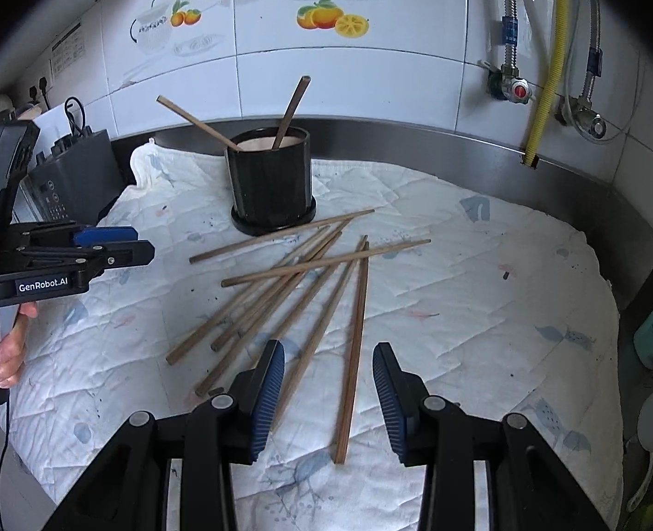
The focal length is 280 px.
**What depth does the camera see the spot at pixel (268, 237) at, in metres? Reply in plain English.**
Seen from the camera, the spot at pixel (268, 237) lies at a depth of 0.33m.

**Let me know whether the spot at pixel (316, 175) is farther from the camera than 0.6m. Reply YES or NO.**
NO

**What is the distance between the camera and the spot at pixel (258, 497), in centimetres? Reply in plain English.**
Looking through the camera, the spot at pixel (258, 497) is about 13cm away.

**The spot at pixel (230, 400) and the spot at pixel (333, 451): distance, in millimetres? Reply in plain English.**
Straight-line distance, the spot at pixel (230, 400) to the spot at pixel (333, 451): 125mm.

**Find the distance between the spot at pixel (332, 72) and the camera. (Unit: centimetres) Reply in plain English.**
Looking through the camera, the spot at pixel (332, 72) is about 33cm away.

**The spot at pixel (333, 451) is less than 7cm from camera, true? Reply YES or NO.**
NO

